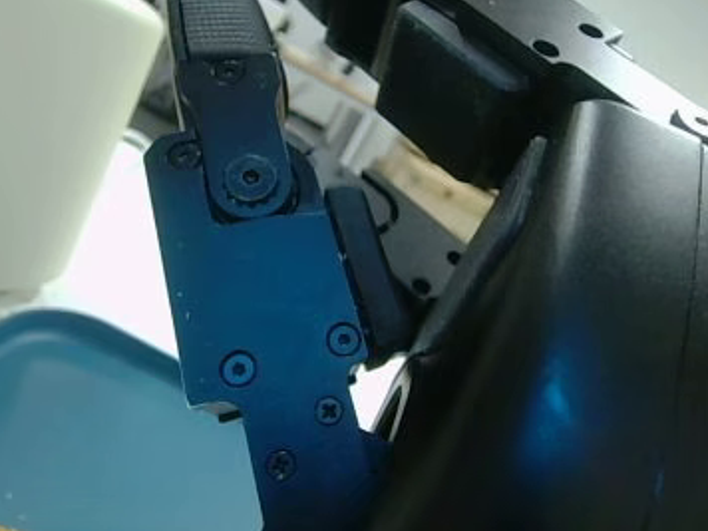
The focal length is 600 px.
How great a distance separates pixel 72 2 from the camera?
25.3 centimetres

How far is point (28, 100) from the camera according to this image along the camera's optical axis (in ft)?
0.874

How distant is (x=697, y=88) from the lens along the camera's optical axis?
321.7 centimetres

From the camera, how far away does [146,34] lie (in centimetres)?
28.4

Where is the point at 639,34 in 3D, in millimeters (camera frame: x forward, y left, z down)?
(3141, -1561, -1263)

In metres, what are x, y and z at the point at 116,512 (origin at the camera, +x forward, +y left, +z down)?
(0.235, 0.089, 0.092)

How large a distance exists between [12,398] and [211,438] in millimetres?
84

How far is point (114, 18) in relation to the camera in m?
0.268

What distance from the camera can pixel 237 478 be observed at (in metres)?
0.276

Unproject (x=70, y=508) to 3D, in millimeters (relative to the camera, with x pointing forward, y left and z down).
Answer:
(227, 102, 87)

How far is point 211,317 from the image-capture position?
0.077 m

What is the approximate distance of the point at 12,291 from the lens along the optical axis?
321 mm

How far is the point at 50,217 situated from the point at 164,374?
9.7 centimetres

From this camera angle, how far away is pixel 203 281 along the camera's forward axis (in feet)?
0.256
